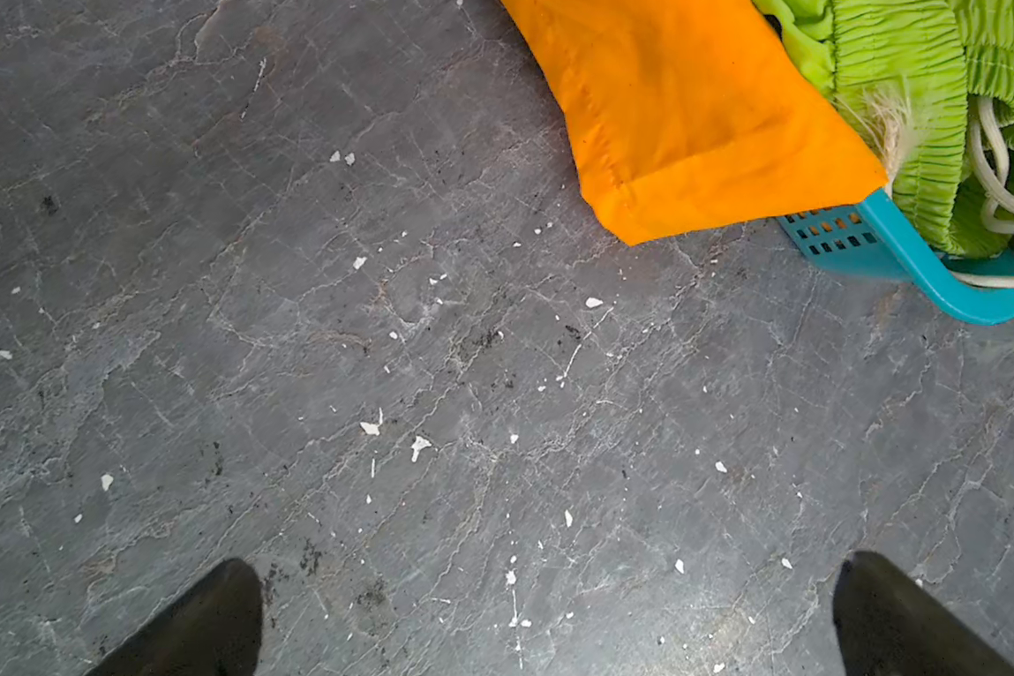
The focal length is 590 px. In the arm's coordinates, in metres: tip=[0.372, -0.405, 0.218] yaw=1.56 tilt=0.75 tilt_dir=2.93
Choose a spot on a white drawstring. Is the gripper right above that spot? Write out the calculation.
White drawstring: at (985, 138)
Spot straight below the gripper: (470, 496)
Error right in the image ~ 0.207 m
Error up in the image ~ 0.137 m
Image right, in the arm's axes = (cos(yaw), sin(yaw)) = (cos(1.56), sin(1.56)) = (0.011, 1.000)
Image up, in the arm's axes = (-sin(yaw), cos(yaw)) = (-1.000, 0.011)
Move = error right * image right + error up * image up = 0.207 * (0.011, 1.000) + 0.137 * (-1.000, 0.011) = (-0.135, 0.209) m
Target = tip + move = (0.372, -0.405) + (-0.135, 0.209) = (0.237, -0.196) m
Length of the move = sqrt((-0.135)**2 + 0.209**2) = 0.249 m
Lined up (within 0.02 m)? 0.249 >= 0.02, so no
